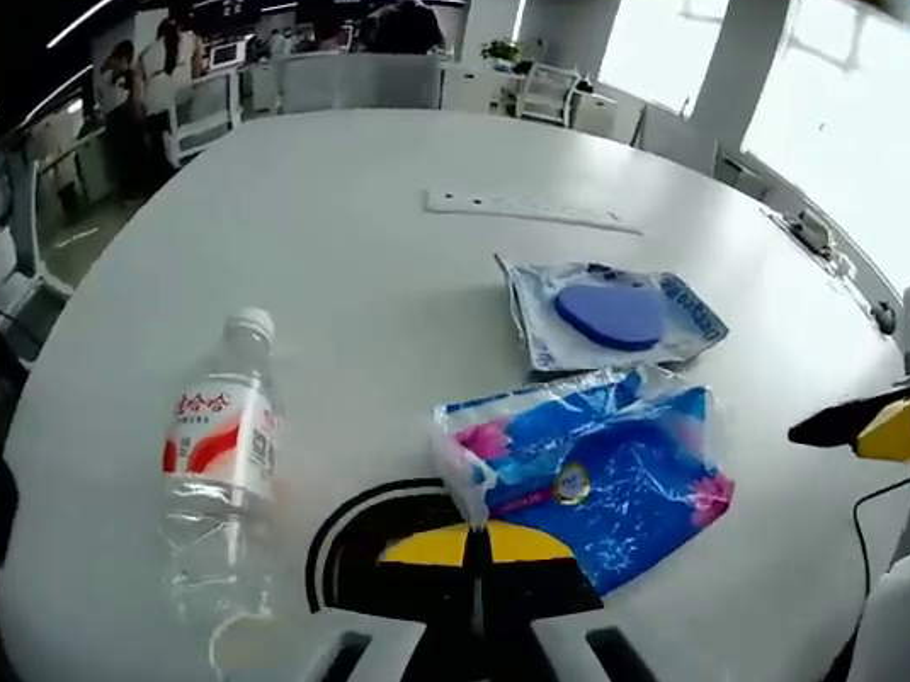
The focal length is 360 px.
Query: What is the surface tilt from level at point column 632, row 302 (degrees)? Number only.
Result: 2
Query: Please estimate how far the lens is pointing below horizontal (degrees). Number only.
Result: 47
